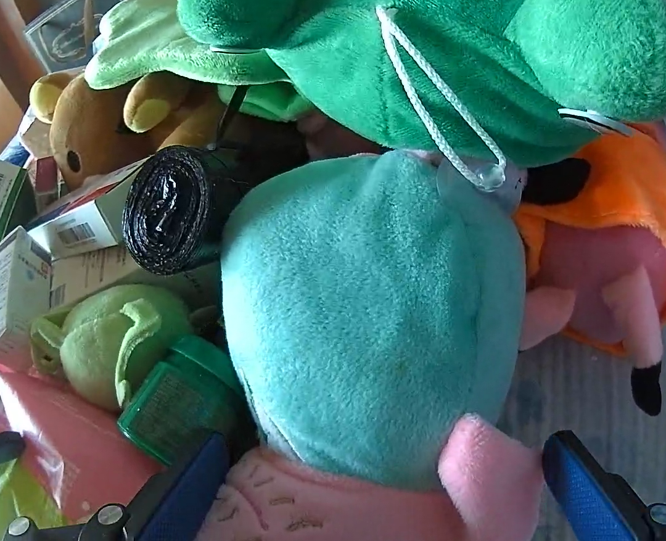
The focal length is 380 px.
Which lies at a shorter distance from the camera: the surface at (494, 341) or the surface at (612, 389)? the surface at (494, 341)
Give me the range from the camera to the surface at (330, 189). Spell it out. ten centimetres
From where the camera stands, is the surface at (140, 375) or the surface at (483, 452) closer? the surface at (483, 452)
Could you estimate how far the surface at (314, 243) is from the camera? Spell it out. nine centimetres
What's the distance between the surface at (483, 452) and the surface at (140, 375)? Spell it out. ten centimetres
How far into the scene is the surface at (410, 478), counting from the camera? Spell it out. eight centimetres
